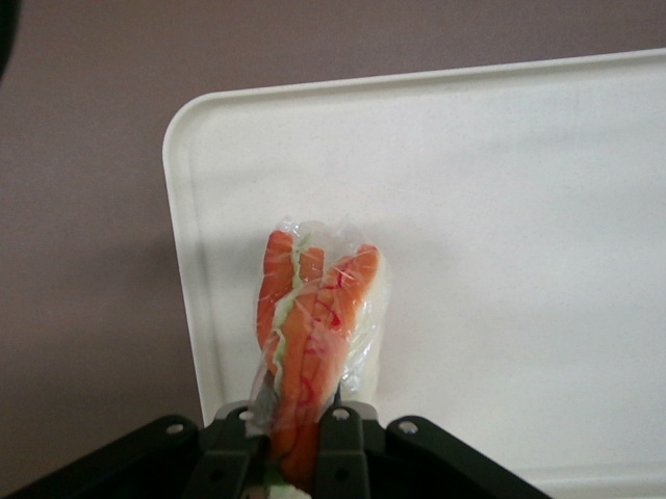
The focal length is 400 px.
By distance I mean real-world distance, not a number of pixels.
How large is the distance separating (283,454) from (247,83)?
198 millimetres

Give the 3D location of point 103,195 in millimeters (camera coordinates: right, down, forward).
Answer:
(-140, -36, 243)

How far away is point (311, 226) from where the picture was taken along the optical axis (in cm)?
23.1

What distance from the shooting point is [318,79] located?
22.8 cm

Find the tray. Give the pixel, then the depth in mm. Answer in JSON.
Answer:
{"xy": [501, 207], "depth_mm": 235}

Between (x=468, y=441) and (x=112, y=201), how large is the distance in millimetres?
269

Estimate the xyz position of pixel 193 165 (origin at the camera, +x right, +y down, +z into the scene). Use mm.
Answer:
(-83, -52, 235)

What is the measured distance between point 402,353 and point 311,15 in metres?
0.204

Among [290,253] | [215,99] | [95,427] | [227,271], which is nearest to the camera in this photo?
[290,253]

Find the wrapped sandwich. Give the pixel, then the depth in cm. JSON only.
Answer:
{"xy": [312, 334], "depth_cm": 12.7}

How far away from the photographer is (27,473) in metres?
0.275

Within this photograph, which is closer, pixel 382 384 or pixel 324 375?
pixel 324 375

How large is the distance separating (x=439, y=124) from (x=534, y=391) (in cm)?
17.5

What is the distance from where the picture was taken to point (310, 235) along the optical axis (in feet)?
0.640

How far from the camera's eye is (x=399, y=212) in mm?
237

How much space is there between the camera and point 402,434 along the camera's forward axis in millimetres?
106

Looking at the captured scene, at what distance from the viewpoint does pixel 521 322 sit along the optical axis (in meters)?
0.246

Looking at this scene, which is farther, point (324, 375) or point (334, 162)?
point (334, 162)

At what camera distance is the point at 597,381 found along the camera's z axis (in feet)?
0.822
